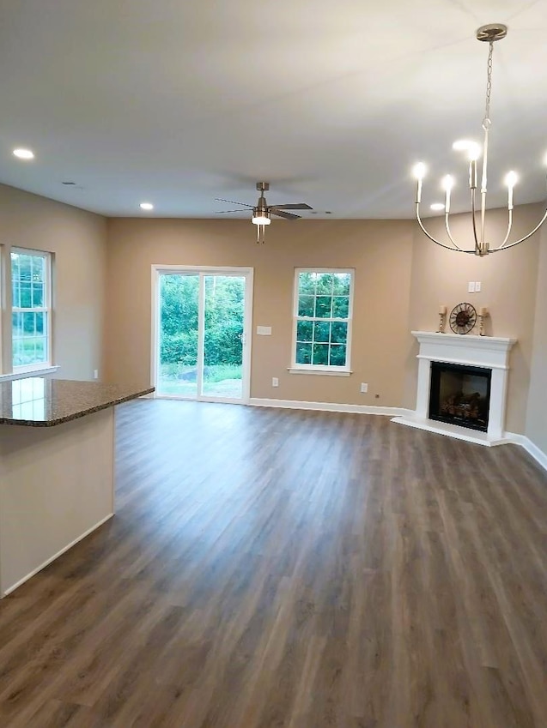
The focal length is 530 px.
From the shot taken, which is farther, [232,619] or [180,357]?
[180,357]

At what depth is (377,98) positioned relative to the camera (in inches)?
122

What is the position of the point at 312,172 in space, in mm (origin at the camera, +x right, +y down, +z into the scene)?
(354, -1755, 4894)

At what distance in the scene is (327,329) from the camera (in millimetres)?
7816

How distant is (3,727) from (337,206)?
588cm

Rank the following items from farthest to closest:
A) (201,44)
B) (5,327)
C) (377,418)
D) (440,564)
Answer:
(377,418) > (5,327) > (440,564) > (201,44)

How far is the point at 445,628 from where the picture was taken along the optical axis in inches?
100

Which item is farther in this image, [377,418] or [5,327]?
[377,418]

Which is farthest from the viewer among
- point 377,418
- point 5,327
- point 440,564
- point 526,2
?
point 377,418

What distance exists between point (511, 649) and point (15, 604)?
2354 millimetres

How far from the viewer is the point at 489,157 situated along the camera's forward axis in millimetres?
4237

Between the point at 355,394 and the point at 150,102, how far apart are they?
207 inches

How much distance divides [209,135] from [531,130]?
2.24 metres

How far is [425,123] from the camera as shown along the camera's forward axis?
3.48m

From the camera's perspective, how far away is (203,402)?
8118 mm

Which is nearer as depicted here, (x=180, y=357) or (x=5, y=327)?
(x=5, y=327)

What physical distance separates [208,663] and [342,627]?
2.19 feet

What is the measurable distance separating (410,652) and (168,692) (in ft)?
3.47

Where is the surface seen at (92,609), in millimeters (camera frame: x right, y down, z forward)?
(-883, 1197, 2604)

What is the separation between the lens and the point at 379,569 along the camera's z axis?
3105mm

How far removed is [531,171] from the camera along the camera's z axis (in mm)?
4588

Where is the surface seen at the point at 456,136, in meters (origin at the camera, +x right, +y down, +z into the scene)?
(1.28, -1.59, 3.73)

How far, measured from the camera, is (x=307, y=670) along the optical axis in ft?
7.30
